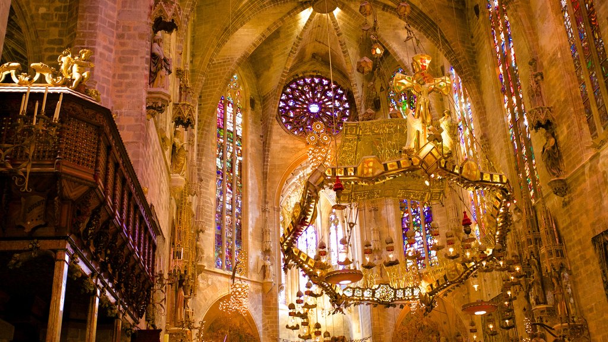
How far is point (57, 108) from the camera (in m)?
6.262
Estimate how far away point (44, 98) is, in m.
6.438
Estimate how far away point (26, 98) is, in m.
6.465
